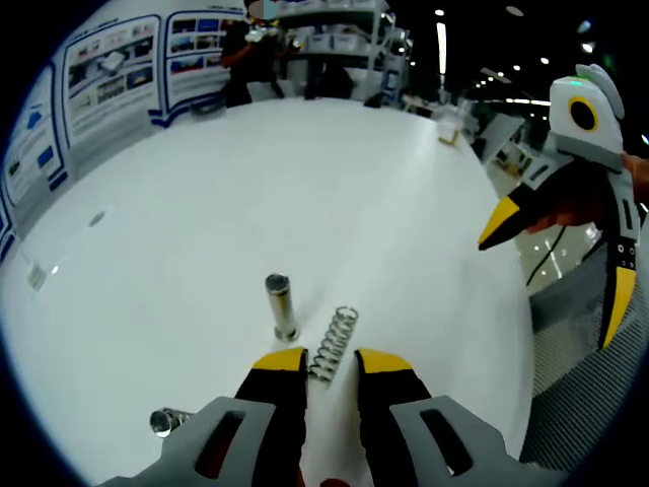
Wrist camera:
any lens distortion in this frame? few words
yes, strong fisheye with dark corners
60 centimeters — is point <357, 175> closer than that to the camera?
Yep
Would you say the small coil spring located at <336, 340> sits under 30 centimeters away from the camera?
Yep
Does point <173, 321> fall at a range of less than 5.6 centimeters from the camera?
Nope
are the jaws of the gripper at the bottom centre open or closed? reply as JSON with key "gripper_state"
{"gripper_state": "open"}
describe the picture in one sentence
A fisheye view over a white table with small metal parts, including a coil spring near the yellow-tipped jaws at the bottom, while a second similar gripper is held at the right and posters and shelves stand in the background.
